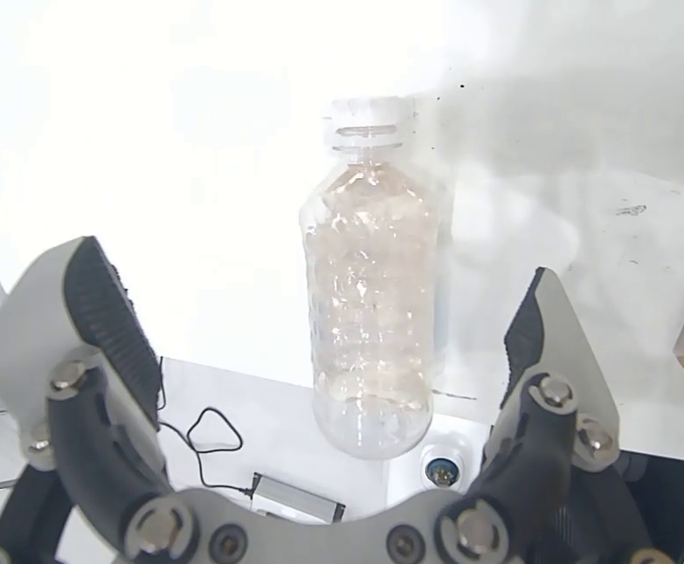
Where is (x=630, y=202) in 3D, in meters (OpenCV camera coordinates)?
(0.139, -0.038, 0.201)

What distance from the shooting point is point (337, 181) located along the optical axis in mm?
197

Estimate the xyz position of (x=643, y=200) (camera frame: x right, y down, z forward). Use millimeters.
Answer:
(145, -39, 199)

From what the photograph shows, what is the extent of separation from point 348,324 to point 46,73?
242mm

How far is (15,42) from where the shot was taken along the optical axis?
0.759 ft

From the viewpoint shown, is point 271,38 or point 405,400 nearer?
point 271,38

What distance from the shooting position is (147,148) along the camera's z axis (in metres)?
0.244

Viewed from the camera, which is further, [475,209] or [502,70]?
[475,209]

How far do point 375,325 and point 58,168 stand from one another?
0.773 ft

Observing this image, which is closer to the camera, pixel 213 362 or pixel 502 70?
pixel 502 70

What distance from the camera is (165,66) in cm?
21.9

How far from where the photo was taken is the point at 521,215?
0.215m

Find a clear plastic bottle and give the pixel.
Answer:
[371, 291]

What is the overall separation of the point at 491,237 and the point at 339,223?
3.39 inches

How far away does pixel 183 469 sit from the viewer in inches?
53.83

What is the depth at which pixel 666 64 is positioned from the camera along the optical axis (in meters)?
0.172

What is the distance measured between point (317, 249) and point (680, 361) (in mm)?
199

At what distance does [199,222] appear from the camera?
259 millimetres
